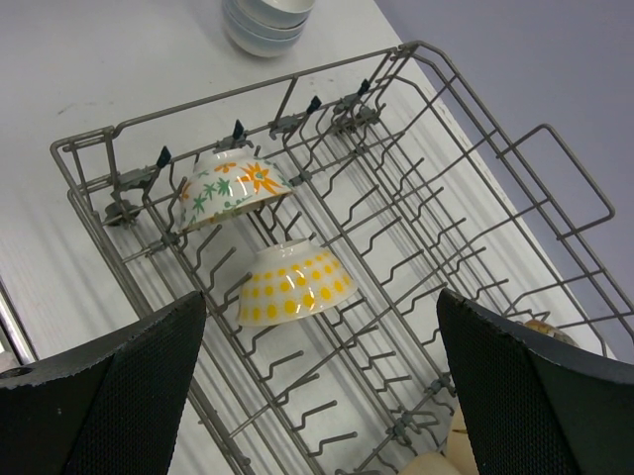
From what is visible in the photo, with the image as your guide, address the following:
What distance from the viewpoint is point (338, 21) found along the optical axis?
0.670 metres

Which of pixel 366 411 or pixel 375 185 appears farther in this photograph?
pixel 375 185

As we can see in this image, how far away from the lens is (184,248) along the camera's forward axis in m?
0.442

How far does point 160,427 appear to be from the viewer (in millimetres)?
107

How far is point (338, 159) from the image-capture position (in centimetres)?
56.2

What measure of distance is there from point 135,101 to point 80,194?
251mm

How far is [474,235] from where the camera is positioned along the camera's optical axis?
612 mm

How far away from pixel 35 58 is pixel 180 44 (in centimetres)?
17.4

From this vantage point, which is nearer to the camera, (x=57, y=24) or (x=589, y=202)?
(x=57, y=24)

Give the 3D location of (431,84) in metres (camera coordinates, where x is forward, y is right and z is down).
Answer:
(0.700, 0.192, -0.288)

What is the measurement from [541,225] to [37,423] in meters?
0.752

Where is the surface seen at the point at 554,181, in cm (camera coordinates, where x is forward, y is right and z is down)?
(63.6, 37.8, -10.2)

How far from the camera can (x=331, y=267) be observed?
34.4cm

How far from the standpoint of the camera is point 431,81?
0.703m

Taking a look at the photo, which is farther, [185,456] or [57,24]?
[57,24]

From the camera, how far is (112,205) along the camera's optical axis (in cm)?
38.0

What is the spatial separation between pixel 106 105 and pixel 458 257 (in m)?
0.514

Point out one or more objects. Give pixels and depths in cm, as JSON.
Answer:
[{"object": "yellow-dotted bowl", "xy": [295, 284], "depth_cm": 33.0}, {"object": "floral bowl", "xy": [230, 188], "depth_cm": 32.7}]
